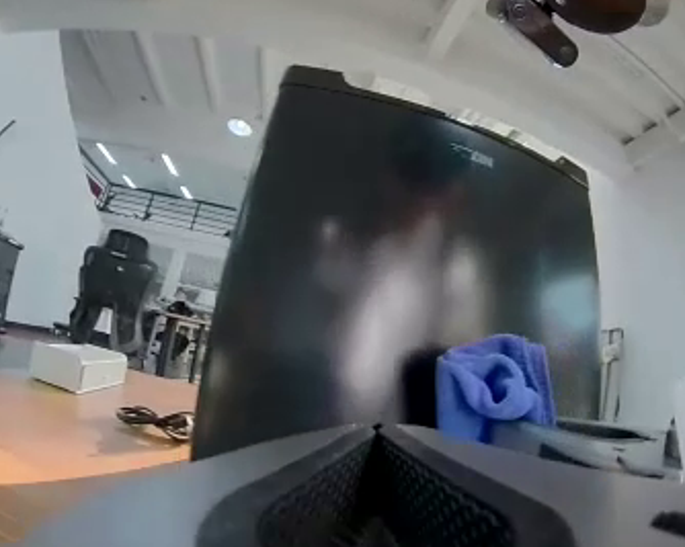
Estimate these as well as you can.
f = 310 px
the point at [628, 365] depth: 5.8 feet
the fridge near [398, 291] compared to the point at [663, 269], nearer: The fridge near [398, 291]
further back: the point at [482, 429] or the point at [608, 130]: The point at [608, 130]
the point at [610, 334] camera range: 6.5 feet
